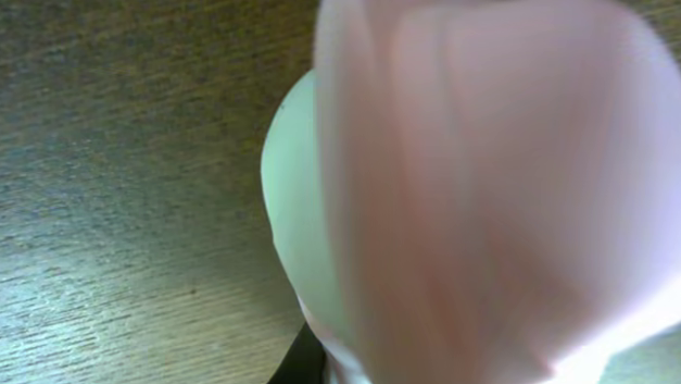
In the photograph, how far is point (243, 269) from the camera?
0.312 ft

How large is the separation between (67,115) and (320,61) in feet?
0.174

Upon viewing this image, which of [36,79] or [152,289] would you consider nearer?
[36,79]

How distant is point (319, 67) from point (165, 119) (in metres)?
0.034

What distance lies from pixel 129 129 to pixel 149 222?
0.023 m

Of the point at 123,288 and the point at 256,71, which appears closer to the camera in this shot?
the point at 256,71

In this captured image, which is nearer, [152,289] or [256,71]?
[256,71]

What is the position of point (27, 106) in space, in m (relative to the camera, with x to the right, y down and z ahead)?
(-0.063, -0.017, 0.069)

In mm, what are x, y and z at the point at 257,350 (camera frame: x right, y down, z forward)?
(-26, 50, 111)

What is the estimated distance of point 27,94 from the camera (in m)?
0.068

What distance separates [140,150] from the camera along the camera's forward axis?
7.6 cm

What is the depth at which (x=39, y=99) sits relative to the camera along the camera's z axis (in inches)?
2.71

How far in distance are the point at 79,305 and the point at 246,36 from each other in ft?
0.276

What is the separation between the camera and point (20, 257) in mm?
85

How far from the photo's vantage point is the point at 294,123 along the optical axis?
0.254 ft

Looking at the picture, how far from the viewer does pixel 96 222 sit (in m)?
0.083

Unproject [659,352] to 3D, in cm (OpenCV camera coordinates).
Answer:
(12.7, 6.4, 14.2)

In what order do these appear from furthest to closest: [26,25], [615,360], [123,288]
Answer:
1. [615,360]
2. [123,288]
3. [26,25]

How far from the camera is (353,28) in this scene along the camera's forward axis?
0.229 feet

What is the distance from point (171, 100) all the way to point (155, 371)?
87mm

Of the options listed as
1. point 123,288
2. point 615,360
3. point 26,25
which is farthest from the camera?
point 615,360

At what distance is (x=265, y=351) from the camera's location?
11.1cm

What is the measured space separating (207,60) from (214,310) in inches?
2.69
